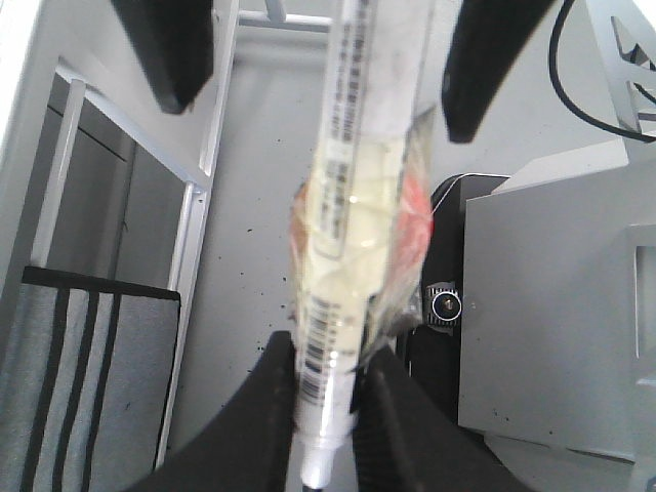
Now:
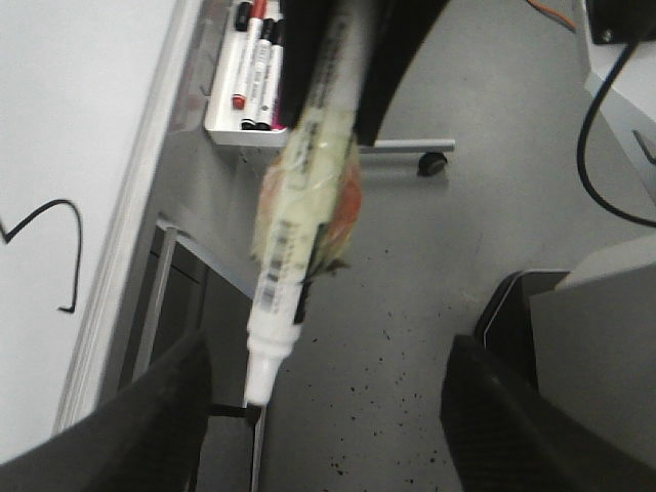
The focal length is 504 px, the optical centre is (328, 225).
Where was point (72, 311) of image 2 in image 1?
out of view
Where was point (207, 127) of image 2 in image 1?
out of view
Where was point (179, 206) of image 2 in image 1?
[87, 53]
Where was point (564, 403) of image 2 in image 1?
[486, 300]
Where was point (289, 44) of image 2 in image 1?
moved
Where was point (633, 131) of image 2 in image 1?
[612, 18]
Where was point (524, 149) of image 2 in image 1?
hidden
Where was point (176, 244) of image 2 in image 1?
[85, 102]
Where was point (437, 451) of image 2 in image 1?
hidden
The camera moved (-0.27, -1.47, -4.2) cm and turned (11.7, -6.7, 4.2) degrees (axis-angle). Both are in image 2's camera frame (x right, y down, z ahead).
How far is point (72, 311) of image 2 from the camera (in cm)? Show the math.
Match in image 1: out of view, so can't triangulate
Estimated depth ≈ 28.2 cm
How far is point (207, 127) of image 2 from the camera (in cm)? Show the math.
Match in image 1: out of view, so can't triangulate
Estimated depth ≈ 49.2 cm
